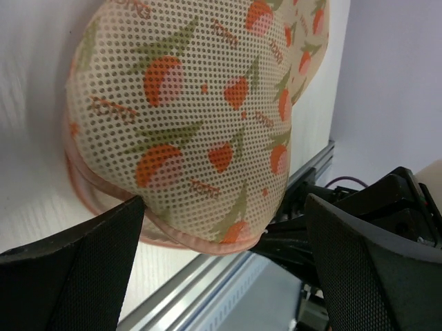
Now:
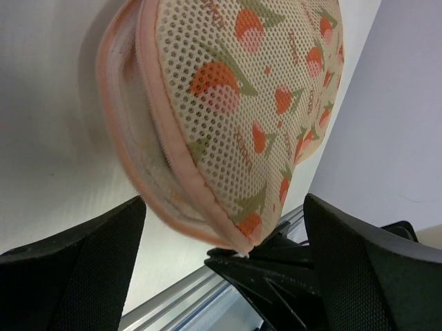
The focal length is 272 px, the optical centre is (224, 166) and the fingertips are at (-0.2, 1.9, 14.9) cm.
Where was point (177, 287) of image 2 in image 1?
[184, 273]
